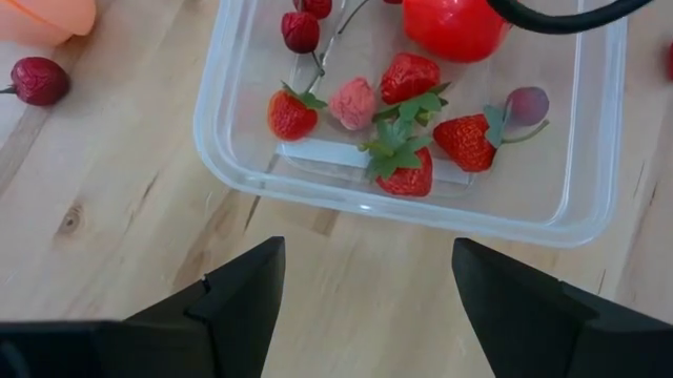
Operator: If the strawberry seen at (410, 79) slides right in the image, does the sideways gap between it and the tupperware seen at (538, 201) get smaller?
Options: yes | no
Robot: yes
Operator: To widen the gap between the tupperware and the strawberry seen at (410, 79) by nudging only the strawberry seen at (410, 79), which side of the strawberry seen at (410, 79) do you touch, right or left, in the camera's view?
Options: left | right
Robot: right
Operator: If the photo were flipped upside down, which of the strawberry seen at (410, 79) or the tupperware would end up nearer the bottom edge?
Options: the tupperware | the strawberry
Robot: the strawberry
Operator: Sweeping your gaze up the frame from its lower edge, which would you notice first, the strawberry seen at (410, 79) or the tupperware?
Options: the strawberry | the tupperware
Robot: the tupperware
